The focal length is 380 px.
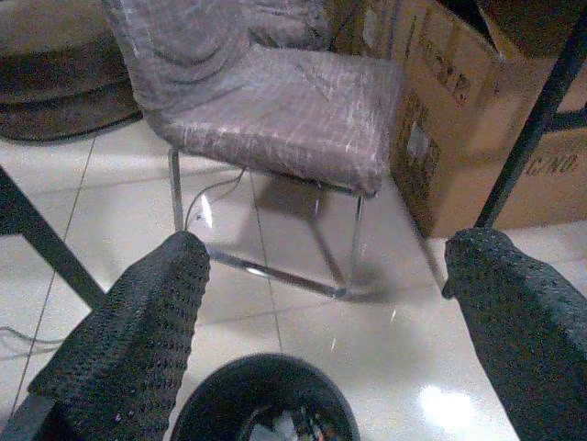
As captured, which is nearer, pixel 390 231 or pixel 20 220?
pixel 20 220

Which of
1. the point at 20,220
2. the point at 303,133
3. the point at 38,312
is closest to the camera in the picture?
the point at 20,220

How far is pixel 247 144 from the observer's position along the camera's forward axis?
63.9 centimetres

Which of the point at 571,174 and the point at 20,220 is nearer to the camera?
the point at 20,220

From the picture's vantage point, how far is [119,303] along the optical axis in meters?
0.068

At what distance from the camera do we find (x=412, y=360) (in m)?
0.791

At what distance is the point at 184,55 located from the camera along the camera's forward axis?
2.239 feet

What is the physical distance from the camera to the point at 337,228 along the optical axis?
1014 millimetres

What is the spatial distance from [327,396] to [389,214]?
615 millimetres

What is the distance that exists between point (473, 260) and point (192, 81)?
721 millimetres

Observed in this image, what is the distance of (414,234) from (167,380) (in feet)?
3.225

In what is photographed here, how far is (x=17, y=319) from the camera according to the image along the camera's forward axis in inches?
32.89

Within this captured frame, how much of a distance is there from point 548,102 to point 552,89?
0.059 ft

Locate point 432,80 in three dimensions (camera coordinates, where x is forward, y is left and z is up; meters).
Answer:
(0.853, -0.312, 0.319)

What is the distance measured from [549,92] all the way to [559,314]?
0.591 meters

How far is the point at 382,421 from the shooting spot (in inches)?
28.11

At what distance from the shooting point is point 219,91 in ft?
2.405

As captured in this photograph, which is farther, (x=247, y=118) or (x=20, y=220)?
(x=247, y=118)

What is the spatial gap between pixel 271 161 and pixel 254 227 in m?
0.403

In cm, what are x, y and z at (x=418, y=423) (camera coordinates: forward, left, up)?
(71.1, -23.4, -38.5)

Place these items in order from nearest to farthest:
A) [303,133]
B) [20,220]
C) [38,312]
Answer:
[20,220] → [303,133] → [38,312]

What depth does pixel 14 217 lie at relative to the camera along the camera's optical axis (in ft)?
1.375

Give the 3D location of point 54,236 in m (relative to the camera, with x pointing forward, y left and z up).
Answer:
(0.477, 0.307, -0.021)
